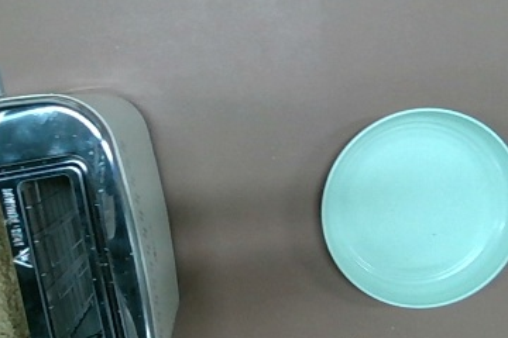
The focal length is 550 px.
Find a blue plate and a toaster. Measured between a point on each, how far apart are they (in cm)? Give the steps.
Blue plate: at (422, 203), depth ≈ 54.4 cm
Toaster: at (65, 161), depth ≈ 36.5 cm
Difference across the image ≈ 30.9 cm
Depth difference = 54.4 - 36.5 = 17.9 cm
Distance = √(difference across the image² + depth difference²) = √(30.9² + 17.9²) = 35.7 cm
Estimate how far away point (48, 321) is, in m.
0.383
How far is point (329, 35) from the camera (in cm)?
53.3
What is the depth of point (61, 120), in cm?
36.0
